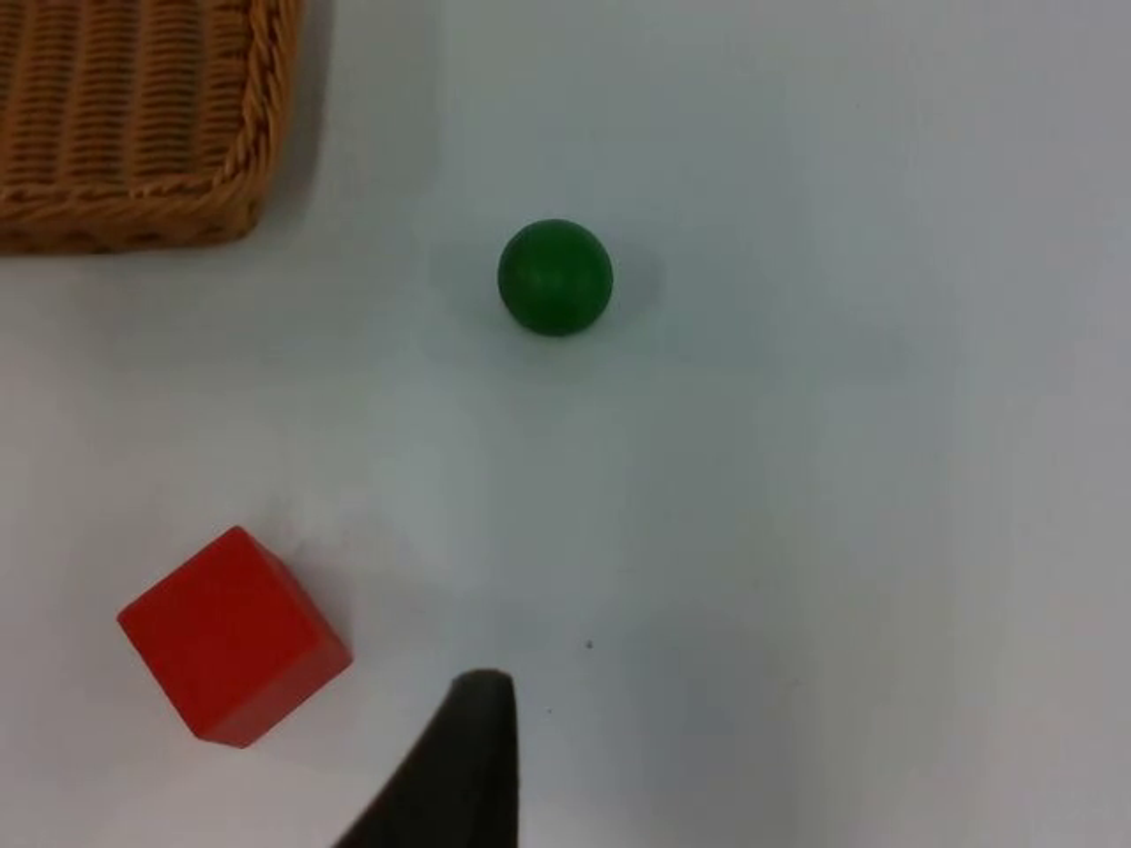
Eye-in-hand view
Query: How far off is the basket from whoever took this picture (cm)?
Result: About 37.4 cm.
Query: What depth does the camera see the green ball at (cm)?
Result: About 39.6 cm.
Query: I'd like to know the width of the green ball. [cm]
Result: About 4.4 cm.
